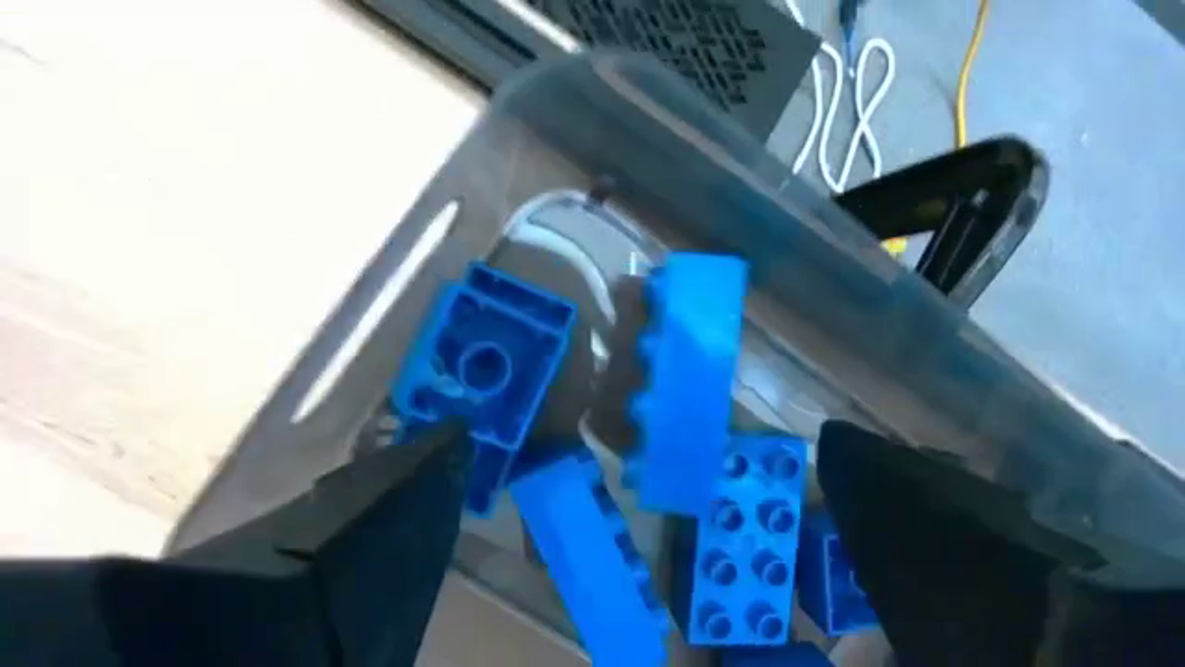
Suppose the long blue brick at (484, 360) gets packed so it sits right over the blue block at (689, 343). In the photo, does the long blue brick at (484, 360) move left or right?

Right.

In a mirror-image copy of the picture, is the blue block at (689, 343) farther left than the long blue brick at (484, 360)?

Yes.

